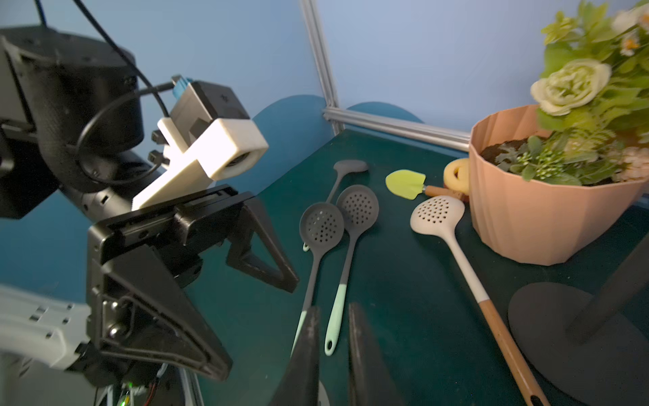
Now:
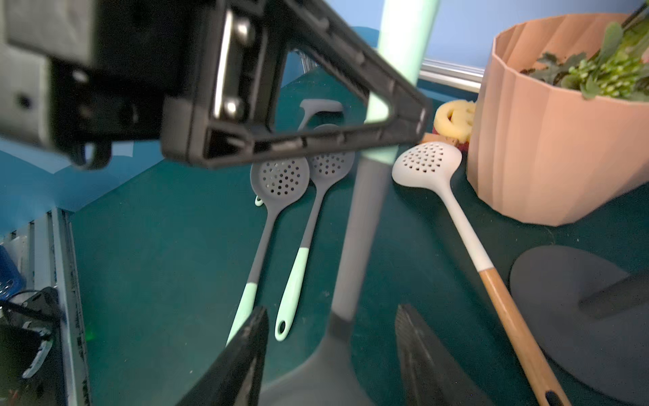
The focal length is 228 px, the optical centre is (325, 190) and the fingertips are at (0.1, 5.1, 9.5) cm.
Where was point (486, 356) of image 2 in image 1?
[488, 369]
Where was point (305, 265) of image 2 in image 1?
[344, 297]
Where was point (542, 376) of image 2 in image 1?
[527, 384]
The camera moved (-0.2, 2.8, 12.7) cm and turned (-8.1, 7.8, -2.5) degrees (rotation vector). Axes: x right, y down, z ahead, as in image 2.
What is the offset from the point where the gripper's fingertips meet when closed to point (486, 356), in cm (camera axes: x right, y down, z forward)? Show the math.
In image 1: (488, 369)
Lens distortion: small
Corrected for the turn = (488, 369) rotated by (8.1, -7.8, 2.5) degrees = (428, 316)
Shift in x = 428 - 486 = -58 px
Pixels from centre = 428 - 325 = 103 px
Depth = (focal length * move right - pixels from centre * move ahead) / shift = (228 * (-0.2) - 103 * 12.7) / (-58) = (-45.6 - 1308.1) / (-58) = -1353.7 / (-58) = 23.3 cm
Right of the camera ~ 16.5 cm
Down from the camera ~ 15.8 cm
From the fingertips = (right, down, depth) - fingertips = (16.5, 15.8, 23.3) - (0.1, 5.1, 9.5) = (16.4, 10.7, 13.8) cm
Would closing now pinch that exact spot? no
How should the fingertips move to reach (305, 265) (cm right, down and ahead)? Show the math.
In image 1: (344, 297)
Lens distortion: small
Corrected for the turn = (344, 297) rotated by (8.1, -7.8, 2.5) degrees = (309, 260)
Shift in y = 260 - 265 = -5 px, too small to triangulate
Estimated depth ~ 31.5 cm
Right of the camera ~ -2.8 cm
Down from the camera ~ 9.6 cm
From the fingertips = (right, down, depth) - fingertips = (-2.8, 9.6, 31.5) - (0.1, 5.1, 9.5) = (-2.9, 4.5, 22.0) cm
Would closing now pinch that exact spot? no
